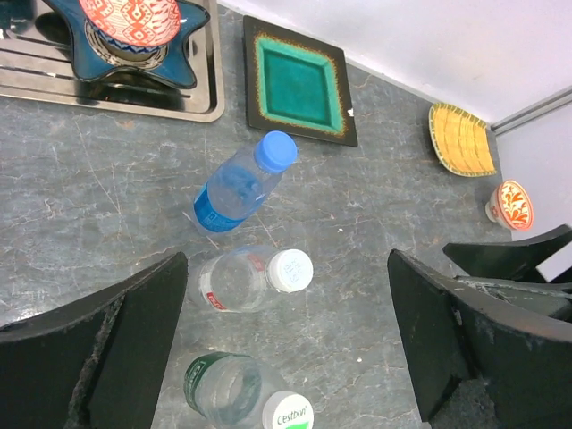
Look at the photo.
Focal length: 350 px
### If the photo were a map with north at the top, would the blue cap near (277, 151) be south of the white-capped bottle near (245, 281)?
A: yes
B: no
B

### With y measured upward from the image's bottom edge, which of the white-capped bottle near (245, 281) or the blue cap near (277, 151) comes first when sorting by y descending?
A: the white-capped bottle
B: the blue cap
B

